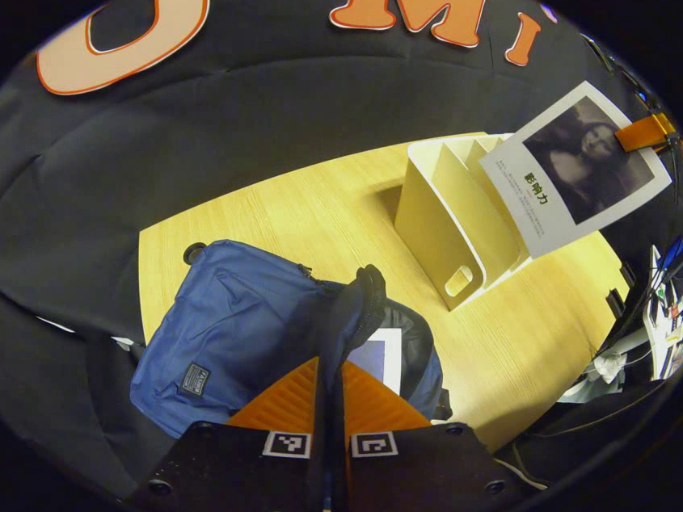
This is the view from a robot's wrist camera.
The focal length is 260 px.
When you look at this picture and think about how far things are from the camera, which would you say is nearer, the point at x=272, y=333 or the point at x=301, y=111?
The point at x=272, y=333
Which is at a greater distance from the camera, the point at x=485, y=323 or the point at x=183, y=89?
The point at x=485, y=323
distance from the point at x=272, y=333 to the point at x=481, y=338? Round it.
~0.34 metres
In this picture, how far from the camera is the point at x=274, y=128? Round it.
~0.41 metres
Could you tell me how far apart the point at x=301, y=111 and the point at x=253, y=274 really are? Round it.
~0.34 metres
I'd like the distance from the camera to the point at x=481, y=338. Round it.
~0.38 metres
